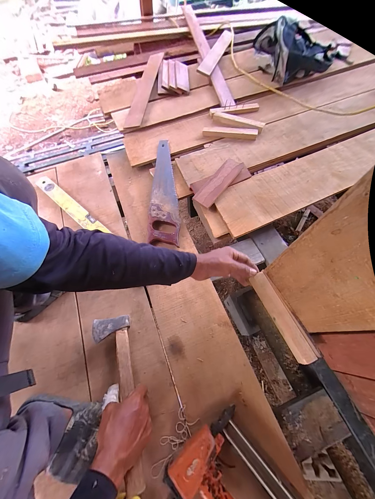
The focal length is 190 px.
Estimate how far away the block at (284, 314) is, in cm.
37.5
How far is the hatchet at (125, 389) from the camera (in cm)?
40.7
